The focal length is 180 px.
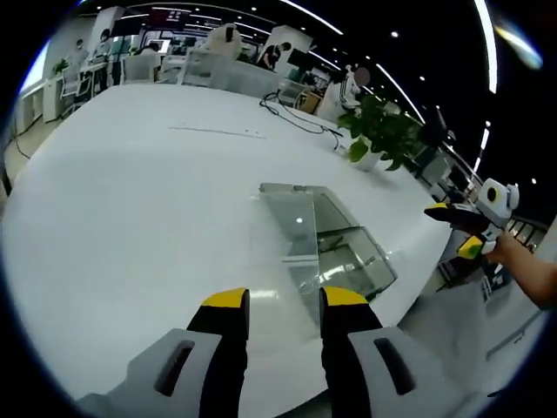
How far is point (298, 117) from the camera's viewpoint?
3.010 feet

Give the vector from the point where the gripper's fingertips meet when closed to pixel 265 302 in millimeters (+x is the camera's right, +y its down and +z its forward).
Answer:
(-23, 51, 78)

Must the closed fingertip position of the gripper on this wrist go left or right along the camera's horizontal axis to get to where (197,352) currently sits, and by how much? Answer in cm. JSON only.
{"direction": "left", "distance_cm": 3.5}

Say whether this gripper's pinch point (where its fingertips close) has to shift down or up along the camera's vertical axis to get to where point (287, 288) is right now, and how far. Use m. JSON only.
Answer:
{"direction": "down", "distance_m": 0.043}

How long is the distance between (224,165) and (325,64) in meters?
5.688

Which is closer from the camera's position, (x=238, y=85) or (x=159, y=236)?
(x=159, y=236)

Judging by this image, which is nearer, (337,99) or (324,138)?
(324,138)

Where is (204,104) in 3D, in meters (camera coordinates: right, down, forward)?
(-0.294, -0.386, 0.563)

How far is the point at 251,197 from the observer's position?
312 mm

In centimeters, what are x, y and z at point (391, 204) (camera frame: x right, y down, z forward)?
(39.7, -1.5, 58.8)

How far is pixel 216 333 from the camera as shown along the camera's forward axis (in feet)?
0.208

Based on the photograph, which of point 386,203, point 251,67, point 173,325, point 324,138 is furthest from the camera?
point 251,67

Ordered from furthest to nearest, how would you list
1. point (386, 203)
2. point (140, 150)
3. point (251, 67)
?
point (251, 67)
point (386, 203)
point (140, 150)

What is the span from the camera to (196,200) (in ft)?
0.840

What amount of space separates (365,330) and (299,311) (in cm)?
16.2

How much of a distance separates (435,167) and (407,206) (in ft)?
16.182

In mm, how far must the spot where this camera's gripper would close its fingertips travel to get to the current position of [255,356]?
102

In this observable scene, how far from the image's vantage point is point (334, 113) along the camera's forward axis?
1.479 metres

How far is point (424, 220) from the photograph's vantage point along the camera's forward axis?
26.80 inches

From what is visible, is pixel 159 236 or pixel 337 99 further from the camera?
pixel 337 99

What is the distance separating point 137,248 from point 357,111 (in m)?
0.804

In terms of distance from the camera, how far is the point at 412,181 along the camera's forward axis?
1264mm

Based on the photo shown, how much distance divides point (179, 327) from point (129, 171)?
259 millimetres

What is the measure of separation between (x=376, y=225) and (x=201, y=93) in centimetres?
87.8

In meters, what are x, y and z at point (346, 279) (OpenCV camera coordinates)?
(0.102, 0.112, 0.263)

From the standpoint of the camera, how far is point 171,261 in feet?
0.583

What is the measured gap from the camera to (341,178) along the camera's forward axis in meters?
0.535
